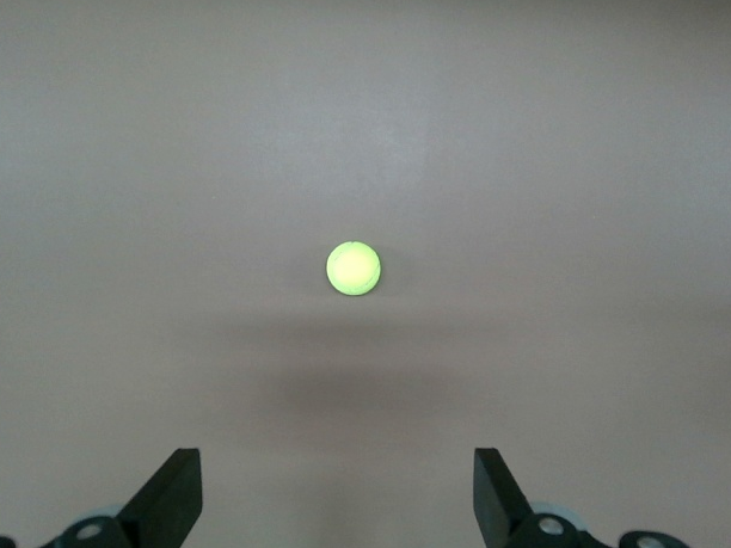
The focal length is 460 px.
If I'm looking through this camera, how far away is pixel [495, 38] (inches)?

22.2 in

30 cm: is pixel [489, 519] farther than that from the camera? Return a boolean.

False

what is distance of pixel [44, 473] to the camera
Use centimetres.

63.6 cm

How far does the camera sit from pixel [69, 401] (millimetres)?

623 mm

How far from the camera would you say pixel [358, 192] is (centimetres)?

59.0 cm

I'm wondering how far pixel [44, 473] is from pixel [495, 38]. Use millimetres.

830 mm

